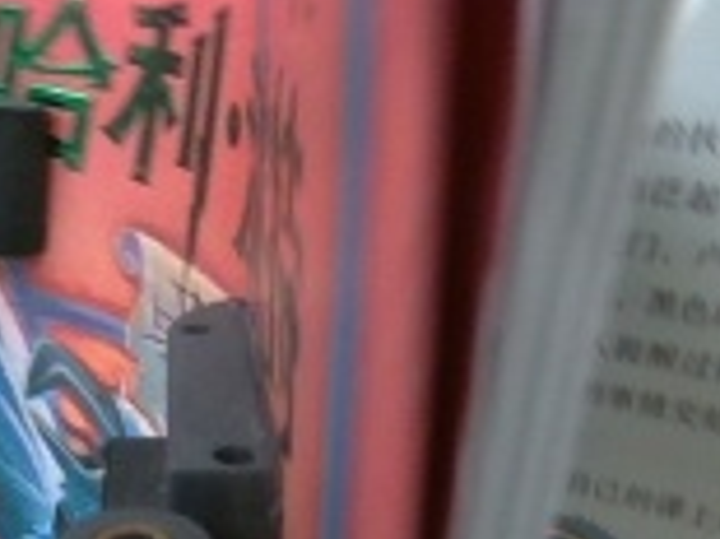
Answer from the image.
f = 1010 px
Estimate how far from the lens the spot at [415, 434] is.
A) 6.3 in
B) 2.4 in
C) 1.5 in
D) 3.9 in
B
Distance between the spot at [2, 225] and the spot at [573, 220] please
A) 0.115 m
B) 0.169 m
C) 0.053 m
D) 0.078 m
A
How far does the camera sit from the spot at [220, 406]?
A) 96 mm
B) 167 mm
A
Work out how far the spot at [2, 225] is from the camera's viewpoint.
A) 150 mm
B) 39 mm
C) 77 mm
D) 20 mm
A
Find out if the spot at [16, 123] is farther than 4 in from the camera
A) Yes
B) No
A
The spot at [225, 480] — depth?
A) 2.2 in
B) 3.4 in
B
